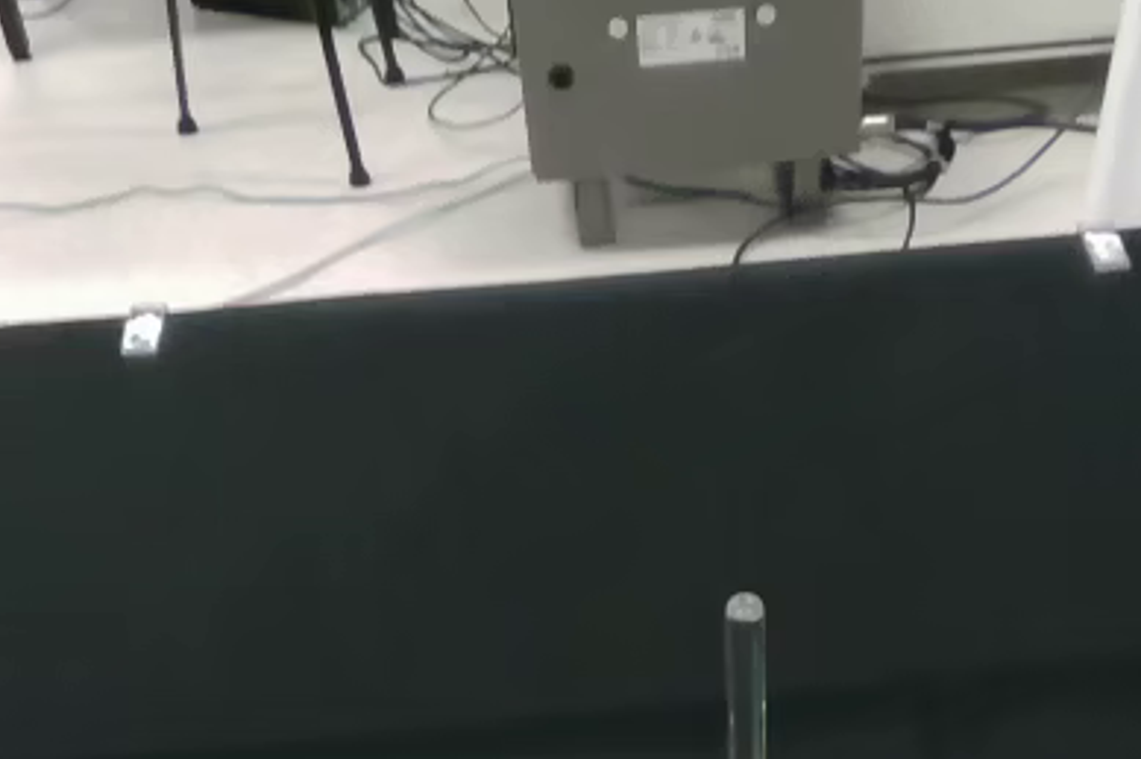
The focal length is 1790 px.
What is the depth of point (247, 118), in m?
2.781
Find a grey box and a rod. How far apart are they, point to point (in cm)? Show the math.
Grey box: at (681, 51), depth ≈ 228.8 cm
Rod: at (746, 704), depth ≈ 37.5 cm
Gap across the image ≈ 75.8 cm
Depth gap = 228.8 - 37.5 = 191.3 cm
Straight-line distance = sqrt(gap across the image^2 + depth gap^2) = sqrt(75.8^2 + 191.3^2) = 205.8 cm
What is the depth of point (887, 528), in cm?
77.3
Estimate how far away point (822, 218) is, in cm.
252.0
